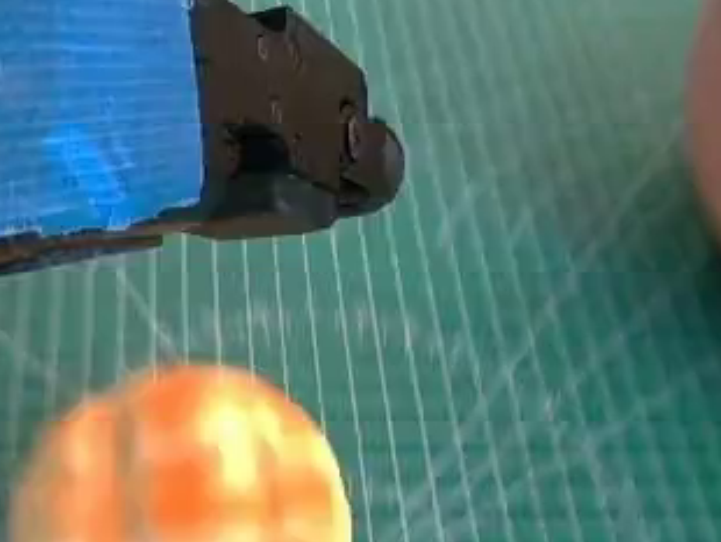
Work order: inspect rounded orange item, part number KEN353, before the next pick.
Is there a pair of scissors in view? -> No, there are no scissors in view.
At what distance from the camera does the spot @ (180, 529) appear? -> Roughly 170 mm
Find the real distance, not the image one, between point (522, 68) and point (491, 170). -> Roughly 57 mm
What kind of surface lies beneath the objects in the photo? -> A green mat with pale lines
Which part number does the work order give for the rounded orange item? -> The work order gives part number KEN353.
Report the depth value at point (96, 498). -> Roughly 171 mm
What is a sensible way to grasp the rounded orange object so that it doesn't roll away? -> Grip gently around its sides
